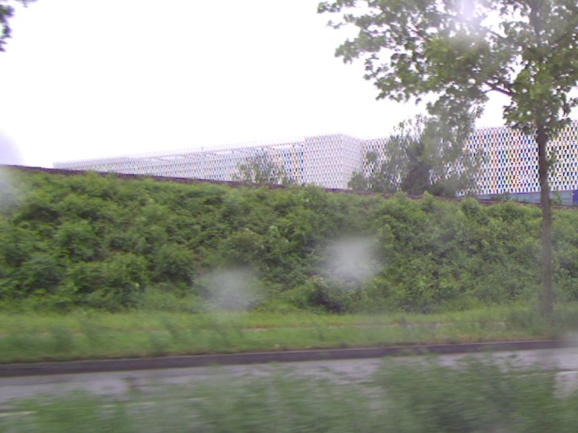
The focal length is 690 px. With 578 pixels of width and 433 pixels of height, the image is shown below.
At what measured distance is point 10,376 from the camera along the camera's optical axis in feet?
35.0

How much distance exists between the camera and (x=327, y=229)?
31582 mm

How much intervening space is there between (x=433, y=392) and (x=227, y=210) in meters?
26.3

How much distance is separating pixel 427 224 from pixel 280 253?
26.9 feet

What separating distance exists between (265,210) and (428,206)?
886 cm

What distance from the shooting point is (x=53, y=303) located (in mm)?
23588

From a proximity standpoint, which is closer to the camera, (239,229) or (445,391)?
(445,391)

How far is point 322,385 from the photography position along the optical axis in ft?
15.7

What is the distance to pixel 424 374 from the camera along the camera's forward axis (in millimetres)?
5768

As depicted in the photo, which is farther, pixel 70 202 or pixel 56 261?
pixel 70 202

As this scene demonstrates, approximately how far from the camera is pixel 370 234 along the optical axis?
103 ft

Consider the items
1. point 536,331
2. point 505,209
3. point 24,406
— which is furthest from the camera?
point 505,209

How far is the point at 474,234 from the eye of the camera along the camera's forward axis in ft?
109

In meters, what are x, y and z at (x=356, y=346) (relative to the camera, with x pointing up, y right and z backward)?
(-2.28, 1.23, -12.50)

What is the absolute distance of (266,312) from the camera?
68.6ft

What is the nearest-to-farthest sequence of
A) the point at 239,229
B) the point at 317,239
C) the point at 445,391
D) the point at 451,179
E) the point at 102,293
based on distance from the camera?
the point at 445,391 < the point at 102,293 < the point at 239,229 < the point at 317,239 < the point at 451,179

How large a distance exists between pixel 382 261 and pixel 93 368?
20281 mm

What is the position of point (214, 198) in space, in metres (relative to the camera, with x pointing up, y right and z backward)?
(0.73, -3.13, -32.27)

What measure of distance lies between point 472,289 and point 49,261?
53.3 ft

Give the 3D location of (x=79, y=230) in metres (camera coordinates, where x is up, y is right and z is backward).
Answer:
(-0.56, -7.34, -27.15)

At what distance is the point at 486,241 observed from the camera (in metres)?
32.1

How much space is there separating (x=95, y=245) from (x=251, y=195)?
800 cm

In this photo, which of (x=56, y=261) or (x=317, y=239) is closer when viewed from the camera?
(x=56, y=261)
